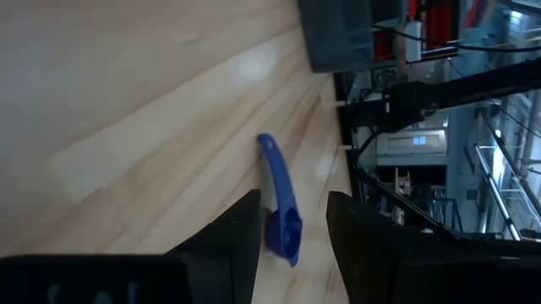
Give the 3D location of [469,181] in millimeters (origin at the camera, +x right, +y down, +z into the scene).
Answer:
(3024, 405, 4154)

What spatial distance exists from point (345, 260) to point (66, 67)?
132mm

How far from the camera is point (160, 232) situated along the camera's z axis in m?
0.15

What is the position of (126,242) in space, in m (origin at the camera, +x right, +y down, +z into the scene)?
(-0.072, 0.044, 0.135)

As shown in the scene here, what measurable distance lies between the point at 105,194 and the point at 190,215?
6.0 cm

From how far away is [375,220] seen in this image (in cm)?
7.6

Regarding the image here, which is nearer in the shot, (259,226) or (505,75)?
(259,226)

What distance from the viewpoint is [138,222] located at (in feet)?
0.46

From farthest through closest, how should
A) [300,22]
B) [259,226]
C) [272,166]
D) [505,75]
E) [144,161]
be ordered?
[505,75]
[300,22]
[272,166]
[144,161]
[259,226]

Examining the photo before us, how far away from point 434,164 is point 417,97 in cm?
452.1

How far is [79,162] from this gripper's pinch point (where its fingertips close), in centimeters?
9.4

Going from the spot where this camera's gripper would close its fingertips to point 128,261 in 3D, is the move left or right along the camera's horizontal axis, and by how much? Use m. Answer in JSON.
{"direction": "left", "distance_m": 0.028}

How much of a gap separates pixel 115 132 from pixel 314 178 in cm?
32.6

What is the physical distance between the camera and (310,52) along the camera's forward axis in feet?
1.33

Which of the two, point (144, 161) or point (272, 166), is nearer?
point (144, 161)

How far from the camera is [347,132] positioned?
60.7cm

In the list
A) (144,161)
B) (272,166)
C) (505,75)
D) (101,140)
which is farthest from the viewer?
(505,75)

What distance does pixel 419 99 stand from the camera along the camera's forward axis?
53.0cm

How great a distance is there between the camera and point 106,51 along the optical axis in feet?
0.42

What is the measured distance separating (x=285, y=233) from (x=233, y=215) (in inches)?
8.25

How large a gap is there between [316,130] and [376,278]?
15.16 inches

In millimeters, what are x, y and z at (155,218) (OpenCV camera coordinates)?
(-65, 35, 151)

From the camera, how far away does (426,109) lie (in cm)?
53.1

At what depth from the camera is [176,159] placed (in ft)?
0.55

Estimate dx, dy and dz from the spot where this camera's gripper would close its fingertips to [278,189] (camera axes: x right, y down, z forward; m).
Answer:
(-0.004, 0.014, 0.147)

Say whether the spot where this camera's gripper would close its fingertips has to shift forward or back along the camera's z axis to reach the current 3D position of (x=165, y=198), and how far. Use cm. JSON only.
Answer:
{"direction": "forward", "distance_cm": 4.8}

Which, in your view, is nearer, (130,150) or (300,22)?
(130,150)
